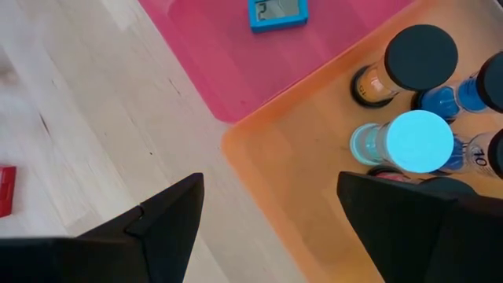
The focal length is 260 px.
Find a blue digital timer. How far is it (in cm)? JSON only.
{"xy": [275, 14], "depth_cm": 27.6}
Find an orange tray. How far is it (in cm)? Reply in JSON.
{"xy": [285, 145], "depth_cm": 28.4}
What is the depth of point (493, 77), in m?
0.172
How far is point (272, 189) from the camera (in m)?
0.285
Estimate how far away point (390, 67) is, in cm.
18.0
